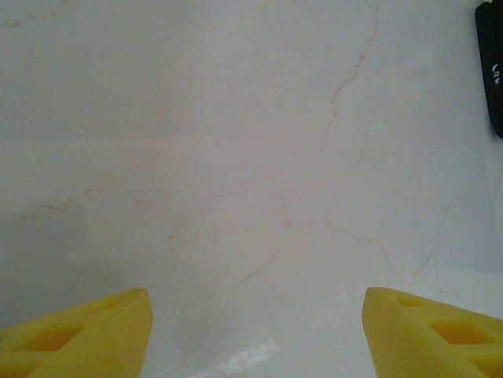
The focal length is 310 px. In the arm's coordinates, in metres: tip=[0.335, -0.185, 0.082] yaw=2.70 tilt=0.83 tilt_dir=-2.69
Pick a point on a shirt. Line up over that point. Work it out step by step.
Shirt: pixel (491, 71)
Where the gripper would land: (179, 281)
Offset right in the image ≈ 0.376 m
Offset up in the image ≈ 0.214 m
Image right, in the arm's axes = (cos(yaw), sin(yaw)) = (cos(2.70), sin(2.70)) = (-0.904, 0.427)
Image up, in the arm's axes = (-sin(yaw), cos(yaw)) = (-0.427, -0.904)
Move = offset right × image right + offset up × image up = 0.376 × (-0.904, 0.427) + 0.214 × (-0.427, -0.904) = (-0.431, -0.033) m
New position = tip + move = (0.335, -0.185) + (-0.431, -0.033) = (-0.096, -0.218) m
Distance to move = √((-0.431)² + (-0.033)²) = 0.432 m
Already lined up (within 0.02 m)? 0.432 ≥ 0.02, so no
